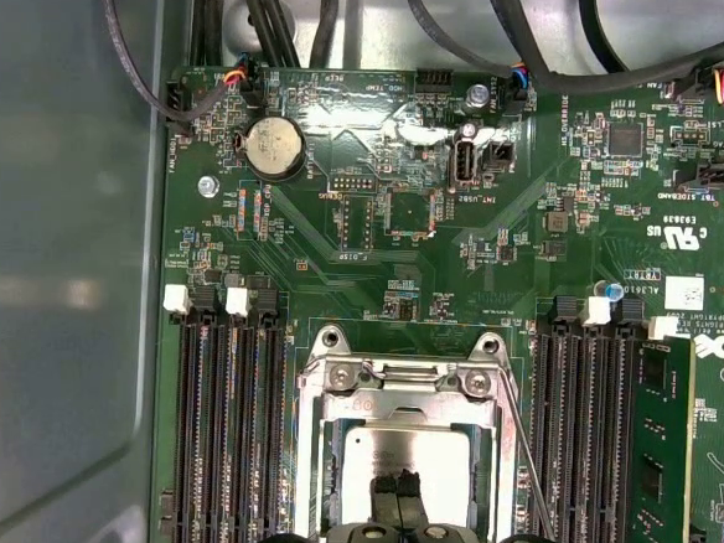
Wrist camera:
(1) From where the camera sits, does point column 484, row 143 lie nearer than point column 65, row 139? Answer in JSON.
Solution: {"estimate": false}
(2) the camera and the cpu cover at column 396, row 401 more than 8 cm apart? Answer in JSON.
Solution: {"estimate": true}
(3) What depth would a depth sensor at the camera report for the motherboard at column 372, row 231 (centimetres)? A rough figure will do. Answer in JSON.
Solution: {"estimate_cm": 17}
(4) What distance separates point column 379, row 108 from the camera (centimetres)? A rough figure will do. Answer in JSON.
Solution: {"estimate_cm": 18}
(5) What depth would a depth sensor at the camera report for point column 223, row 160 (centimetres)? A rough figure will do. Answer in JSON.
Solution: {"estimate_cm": 18}
